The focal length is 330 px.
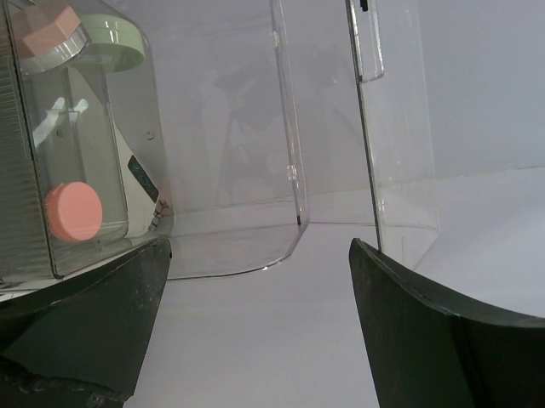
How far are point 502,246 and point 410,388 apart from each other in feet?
1.887

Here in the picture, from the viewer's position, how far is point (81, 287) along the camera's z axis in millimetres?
88

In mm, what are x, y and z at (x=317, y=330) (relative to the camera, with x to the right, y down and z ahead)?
(70, 192, 528)

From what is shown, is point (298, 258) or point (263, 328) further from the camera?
point (298, 258)

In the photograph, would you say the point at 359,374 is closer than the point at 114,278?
No

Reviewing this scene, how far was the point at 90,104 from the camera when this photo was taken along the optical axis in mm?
401

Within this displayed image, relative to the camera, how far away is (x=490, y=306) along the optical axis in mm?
79

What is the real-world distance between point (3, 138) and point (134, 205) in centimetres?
39.0

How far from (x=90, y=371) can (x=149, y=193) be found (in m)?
0.616

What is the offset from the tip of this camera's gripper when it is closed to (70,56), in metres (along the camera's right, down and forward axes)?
(-0.153, -0.137, 0.109)

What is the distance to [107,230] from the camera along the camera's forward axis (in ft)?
1.221

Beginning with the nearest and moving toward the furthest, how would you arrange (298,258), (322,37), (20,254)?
(20,254) → (322,37) → (298,258)

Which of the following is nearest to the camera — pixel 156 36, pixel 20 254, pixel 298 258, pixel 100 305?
pixel 100 305

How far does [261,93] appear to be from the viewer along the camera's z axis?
1.171 ft

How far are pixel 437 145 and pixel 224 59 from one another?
1.437ft

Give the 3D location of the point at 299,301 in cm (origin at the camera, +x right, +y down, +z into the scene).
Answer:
(4.5, 15.6, 56.4)

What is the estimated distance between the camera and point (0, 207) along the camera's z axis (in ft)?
0.760

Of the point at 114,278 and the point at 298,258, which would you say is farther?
the point at 298,258

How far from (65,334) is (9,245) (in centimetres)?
21.0

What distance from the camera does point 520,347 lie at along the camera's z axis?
0.159 ft

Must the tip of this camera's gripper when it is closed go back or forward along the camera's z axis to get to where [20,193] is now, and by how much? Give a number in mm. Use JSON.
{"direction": "forward", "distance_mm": 79}

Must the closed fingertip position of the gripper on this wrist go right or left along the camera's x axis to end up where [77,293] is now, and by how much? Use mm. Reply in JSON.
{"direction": "left", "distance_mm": 43}

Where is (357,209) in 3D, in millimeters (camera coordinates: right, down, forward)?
(167, 1, 659)

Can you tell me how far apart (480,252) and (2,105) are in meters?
0.636

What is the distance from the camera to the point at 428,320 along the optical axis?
7.5 cm

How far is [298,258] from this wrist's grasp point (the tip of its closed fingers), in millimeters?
476

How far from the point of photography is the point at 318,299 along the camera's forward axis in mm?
559
